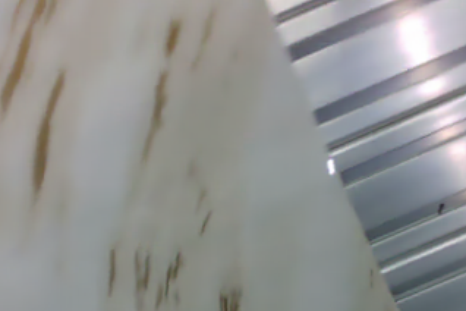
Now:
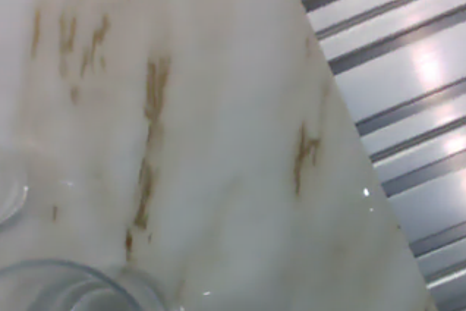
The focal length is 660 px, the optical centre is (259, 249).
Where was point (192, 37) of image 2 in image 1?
[302, 272]
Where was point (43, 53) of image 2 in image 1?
[157, 271]
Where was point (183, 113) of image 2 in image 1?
out of view
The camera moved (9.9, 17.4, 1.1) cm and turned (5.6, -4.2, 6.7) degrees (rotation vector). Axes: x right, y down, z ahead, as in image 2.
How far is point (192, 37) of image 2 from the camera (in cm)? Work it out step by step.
Same point in image 1: (302, 272)
Lens distortion: small
Corrected for the turn = (302, 272) rotated by (-5.6, 4.2, -6.7) degrees = (358, 329)
Shift in y = 329 - 37 = 292 px
Pixels from centre = 329 - 249 = 80 px
Depth = (focal length * move down - pixels from centre * move ahead) / shift = (660 * 17.4 - 80 * 1.1) / 292 = (11484 - 88) / 292 = 11396 / 292 = 39.0 cm
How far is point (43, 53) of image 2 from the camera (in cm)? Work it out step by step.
Same point in image 1: (157, 271)
Lens distortion: small
Corrected for the turn = (157, 271) rotated by (-5.6, 4.2, -6.7) degrees = (212, 344)
Shift in y = 344 - 53 = 291 px
Pixels from centre = 344 - 249 = 95 px
Depth = (focal length * move down - pixels from centre * move ahead) / shift = (660 * 17.4 - 95 * 1.1) / 291 = (11484 - 104.5) / 291 = 11379.5 / 291 = 39.1 cm
